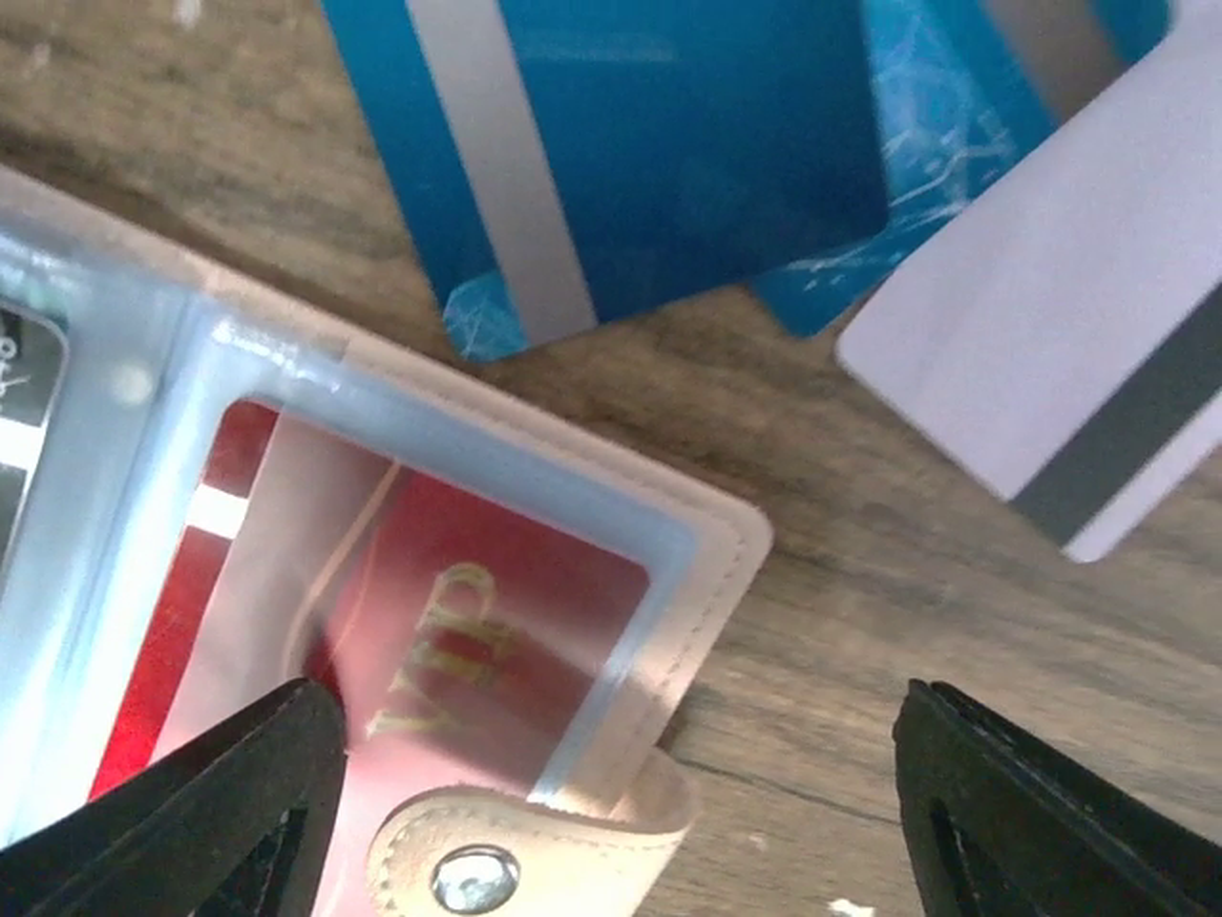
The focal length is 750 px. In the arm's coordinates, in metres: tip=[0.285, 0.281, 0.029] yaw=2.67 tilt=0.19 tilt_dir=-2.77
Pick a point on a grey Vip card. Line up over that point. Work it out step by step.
Grey Vip card: pixel (31, 342)
Spot straight below the gripper: (614, 702)
Gap right in the image ≈ -0.058 m
Gap up in the image ≈ 0.050 m
Image right, in the arm's axes = (cos(yaw), sin(yaw)) = (cos(2.67), sin(2.67)) = (-0.891, 0.454)
Image up, in the arm's axes = (-sin(yaw), cos(yaw)) = (-0.454, -0.891)
Move = gap right · image right + gap up · image up = -0.058 · (-0.891, 0.454) + 0.050 · (-0.454, -0.891) = (0.029, -0.071) m
Target = tip + move = (0.285, 0.281) + (0.029, -0.071) = (0.314, 0.210) m
Distance to move = √(0.029² + (-0.071)²) = 0.077 m
Lined up before the move (within 0.02 m)? 0.077 ≥ 0.02, so no
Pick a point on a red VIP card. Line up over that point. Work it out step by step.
Red VIP card: pixel (461, 621)
Spot straight below the gripper: (614, 702)
Gap right in the image ≈ -0.019 m
Gap up in the image ≈ 0.014 m
Image right, in the arm's axes = (cos(yaw), sin(yaw)) = (cos(2.67), sin(2.67)) = (-0.891, 0.454)
Image up, in the arm's axes = (-sin(yaw), cos(yaw)) = (-0.454, -0.891)
Move = gap right · image right + gap up · image up = -0.019 · (-0.891, 0.454) + 0.014 · (-0.454, -0.891) = (0.011, -0.021) m
Target = tip + move = (0.285, 0.281) + (0.011, -0.021) = (0.296, 0.260) m
Distance to move = √(0.011² + (-0.021)²) = 0.024 m
Lined up before the move (within 0.02 m)? 0.024 ≥ 0.02, so no
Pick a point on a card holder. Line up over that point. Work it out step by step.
Card holder: pixel (128, 658)
Spot straight below the gripper: (614, 702)
Gap right in the image ≈ -0.060 m
Gap up in the image ≈ 0.011 m
Image right, in the arm's axes = (cos(yaw), sin(yaw)) = (cos(2.67), sin(2.67)) = (-0.891, 0.454)
Image up, in the arm's axes = (-sin(yaw), cos(yaw)) = (-0.454, -0.891)
Move = gap right · image right + gap up · image up = -0.060 · (-0.891, 0.454) + 0.011 · (-0.454, -0.891) = (0.048, -0.037) m
Target = tip + move = (0.285, 0.281) + (0.048, -0.037) = (0.333, 0.244) m
Distance to move = √(0.048² + (-0.037)²) = 0.061 m
Lined up before the move (within 0.02 m)? 0.061 ≥ 0.02, so no
